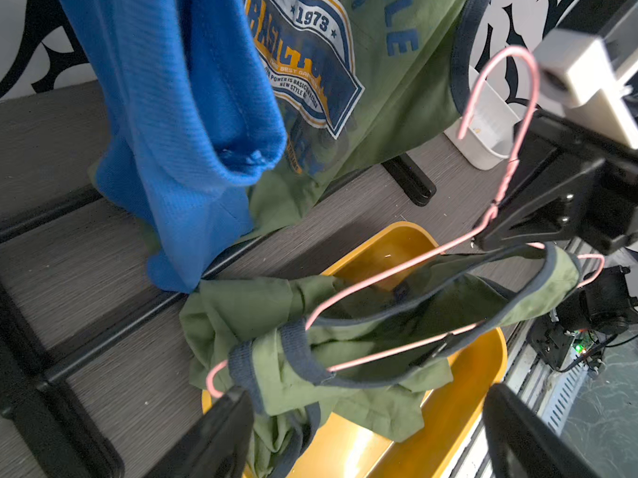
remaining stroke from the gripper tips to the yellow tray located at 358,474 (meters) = 0.15
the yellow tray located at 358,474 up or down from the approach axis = down
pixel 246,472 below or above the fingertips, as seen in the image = below
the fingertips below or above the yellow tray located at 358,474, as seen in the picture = above
